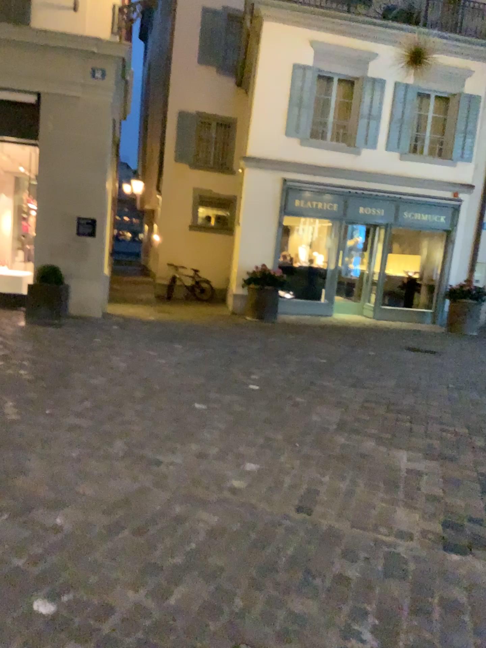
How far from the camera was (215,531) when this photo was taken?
7.96ft

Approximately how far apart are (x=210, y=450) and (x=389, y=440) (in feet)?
4.44

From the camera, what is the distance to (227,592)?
2006 mm

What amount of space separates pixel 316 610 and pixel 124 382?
307 cm

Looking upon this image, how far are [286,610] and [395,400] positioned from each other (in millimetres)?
3247

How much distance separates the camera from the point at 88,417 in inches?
148

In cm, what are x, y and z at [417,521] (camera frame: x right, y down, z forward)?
(89, 103, 272)

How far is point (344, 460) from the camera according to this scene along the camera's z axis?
343cm

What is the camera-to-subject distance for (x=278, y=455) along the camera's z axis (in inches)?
135

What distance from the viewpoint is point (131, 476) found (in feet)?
9.55

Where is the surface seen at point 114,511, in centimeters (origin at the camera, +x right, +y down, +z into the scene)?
(-60, 90, 250)

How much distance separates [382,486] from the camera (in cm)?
310

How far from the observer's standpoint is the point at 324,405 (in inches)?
180

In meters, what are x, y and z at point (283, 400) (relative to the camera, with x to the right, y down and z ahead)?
(0.35, 0.71, 4.59)

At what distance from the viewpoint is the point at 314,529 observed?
8.36 feet

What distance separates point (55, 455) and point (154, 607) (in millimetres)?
1440

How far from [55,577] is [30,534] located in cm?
34
